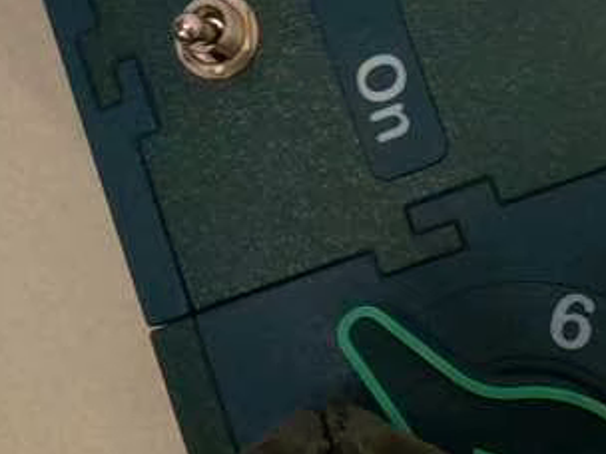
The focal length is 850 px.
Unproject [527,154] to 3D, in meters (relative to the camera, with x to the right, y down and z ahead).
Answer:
(0.041, -0.013, 0.158)

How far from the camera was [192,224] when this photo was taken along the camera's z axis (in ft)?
0.559

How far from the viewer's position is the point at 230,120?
17.0 cm

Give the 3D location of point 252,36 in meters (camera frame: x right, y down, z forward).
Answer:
(-0.010, -0.037, 0.169)

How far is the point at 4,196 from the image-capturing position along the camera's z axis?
250 millimetres

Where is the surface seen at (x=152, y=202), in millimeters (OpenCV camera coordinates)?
(-31, -5, 172)

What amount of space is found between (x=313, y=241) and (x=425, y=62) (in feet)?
0.131

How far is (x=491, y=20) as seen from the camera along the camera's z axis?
16.1 centimetres

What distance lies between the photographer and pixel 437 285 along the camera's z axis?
6.31 inches

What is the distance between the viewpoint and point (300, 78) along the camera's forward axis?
167 mm

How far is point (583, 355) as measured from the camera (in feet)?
0.507

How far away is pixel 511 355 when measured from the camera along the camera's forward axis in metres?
0.157

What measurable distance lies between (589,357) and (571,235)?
0.022 m

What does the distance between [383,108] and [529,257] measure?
3.9cm

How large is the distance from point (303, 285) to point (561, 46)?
0.213ft

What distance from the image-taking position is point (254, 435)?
166 millimetres

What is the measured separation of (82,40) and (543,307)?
10.6 cm

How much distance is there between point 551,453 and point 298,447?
0.063 meters
